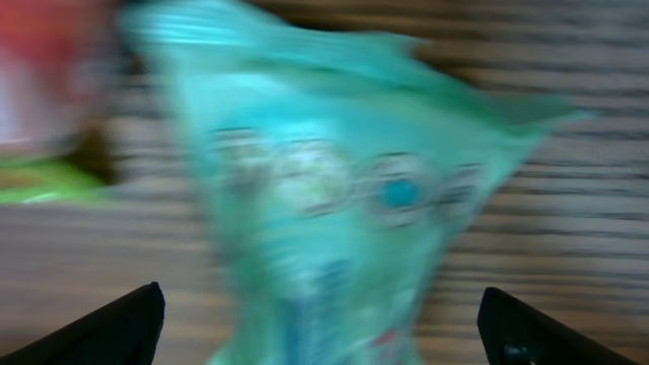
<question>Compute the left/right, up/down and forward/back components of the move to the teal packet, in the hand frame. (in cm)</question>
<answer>right by 0.7 centimeters, up by 4.9 centimeters, back by 1.0 centimeters</answer>
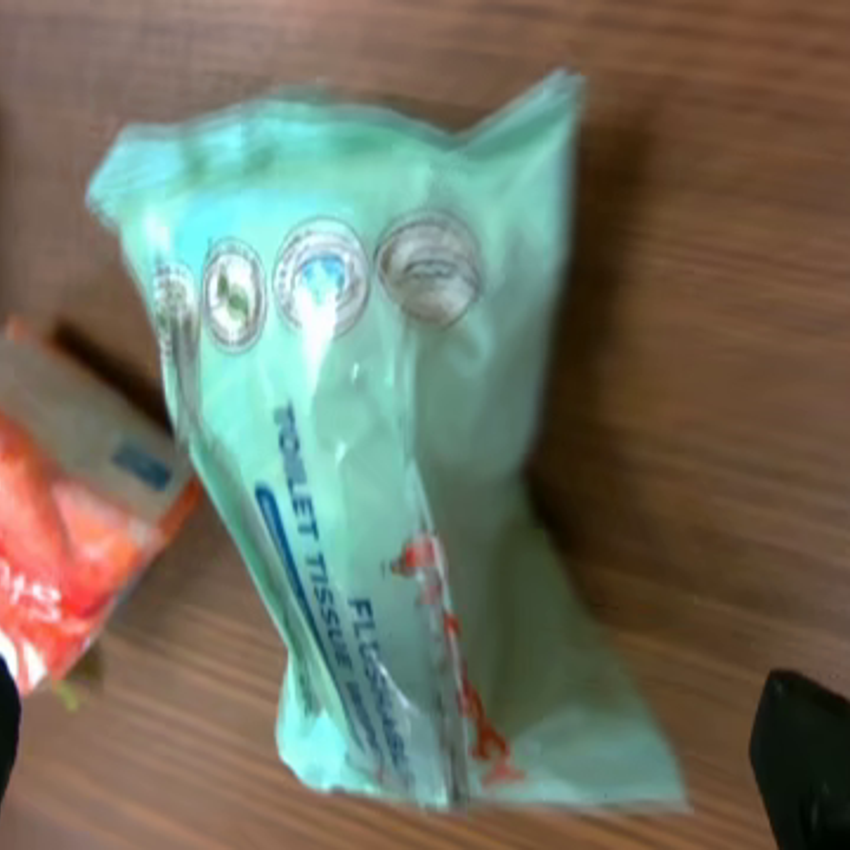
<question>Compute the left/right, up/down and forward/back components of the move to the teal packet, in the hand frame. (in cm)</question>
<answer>left by 0.5 centimeters, up by 5.2 centimeters, forward by 2.4 centimeters</answer>
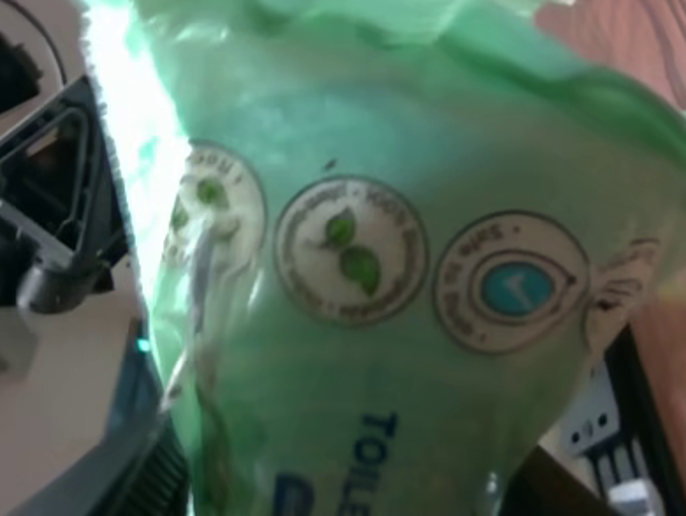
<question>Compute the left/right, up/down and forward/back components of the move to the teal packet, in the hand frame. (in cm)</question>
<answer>right by 1.2 centimeters, up by 4.3 centimeters, back by 1.0 centimeters</answer>
